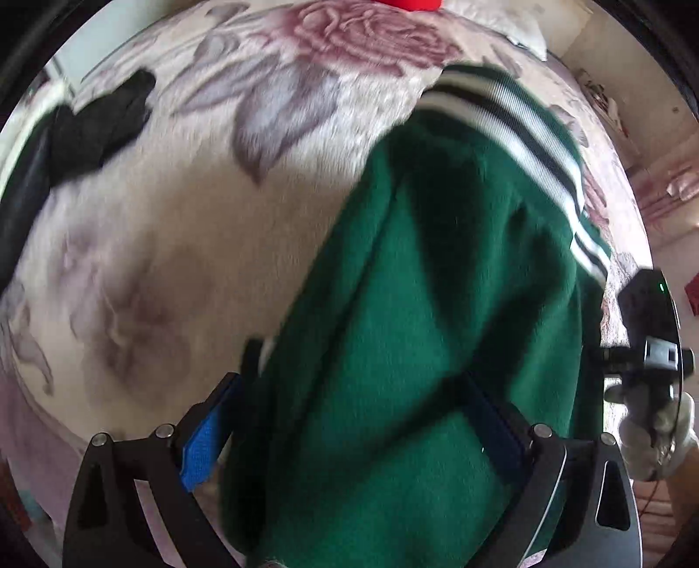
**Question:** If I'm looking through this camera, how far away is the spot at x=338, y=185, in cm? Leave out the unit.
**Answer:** 21.4

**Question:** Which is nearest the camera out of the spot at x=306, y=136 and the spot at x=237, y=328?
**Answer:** spot at x=237, y=328

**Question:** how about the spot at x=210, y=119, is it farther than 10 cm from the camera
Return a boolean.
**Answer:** true

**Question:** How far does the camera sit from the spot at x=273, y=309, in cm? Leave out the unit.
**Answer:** 18.6

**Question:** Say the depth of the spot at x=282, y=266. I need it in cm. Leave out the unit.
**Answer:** 19.5

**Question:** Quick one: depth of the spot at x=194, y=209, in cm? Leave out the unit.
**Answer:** 19.3

